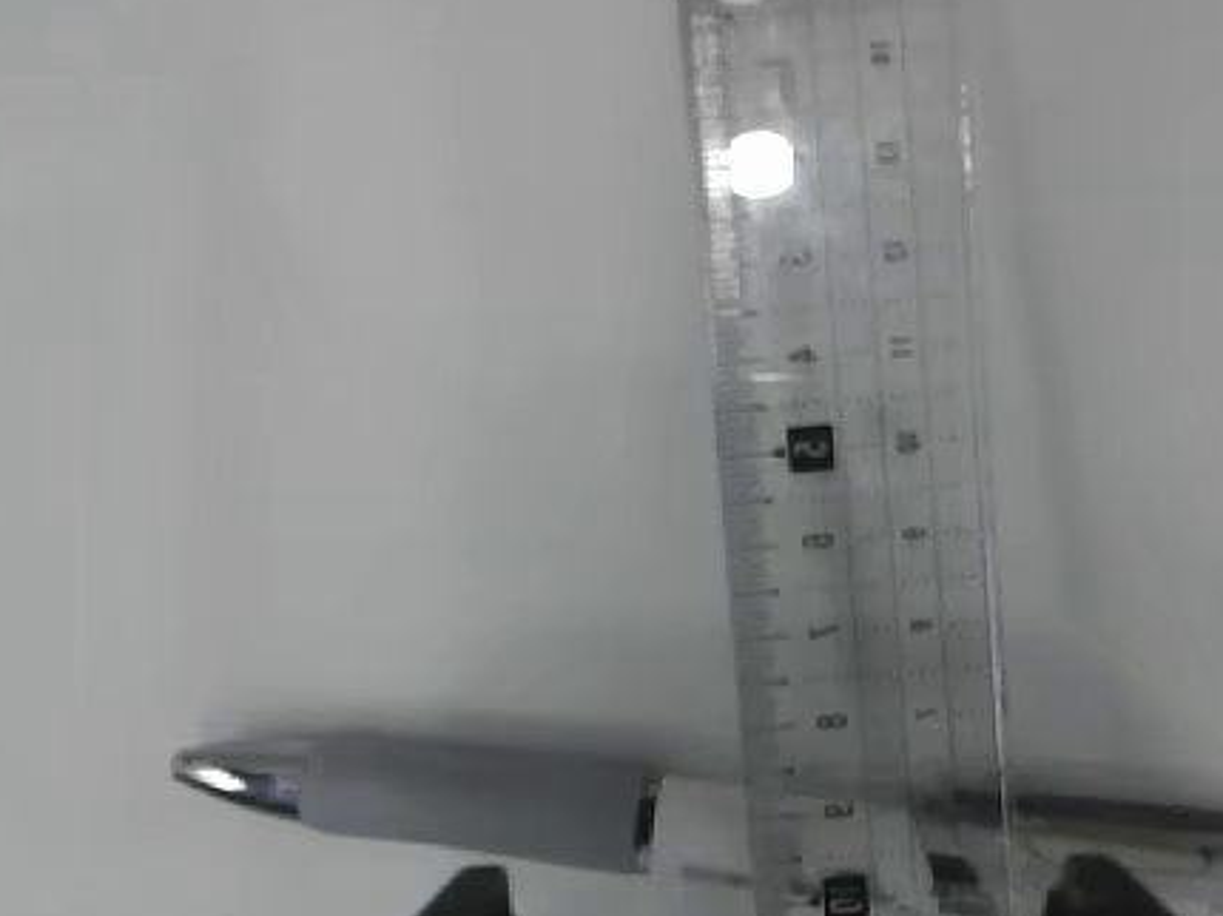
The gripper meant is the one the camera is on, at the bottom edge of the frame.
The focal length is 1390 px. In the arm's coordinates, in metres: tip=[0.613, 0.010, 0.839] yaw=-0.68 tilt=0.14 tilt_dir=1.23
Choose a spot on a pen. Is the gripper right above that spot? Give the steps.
Pen: at (721, 826)
Where the gripper would land: (781, 736)
Gap right in the image ≈ -0.007 m
Gap up in the image ≈ -0.011 m
Image right, in the arm's axes = (cos(yaw), sin(yaw)) = (cos(-0.68), sin(-0.68)) = (0.778, -0.629)
Image up, in the arm's axes = (-sin(yaw), cos(yaw)) = (0.629, 0.778)
Move = gap right * image right + gap up * image up = -0.007 * (0.778, -0.629) + (-0.011) * (0.629, 0.778) = (-0.012, -0.004) m
New position = tip + move = (0.613, 0.010) + (-0.012, -0.004) = (0.601, 0.006) m
Distance to move = sqrt((-0.012)^2 + (-0.004)^2) = 0.013 m
Lined up (within 0.02 m)? 0.013 < 0.02, so yes
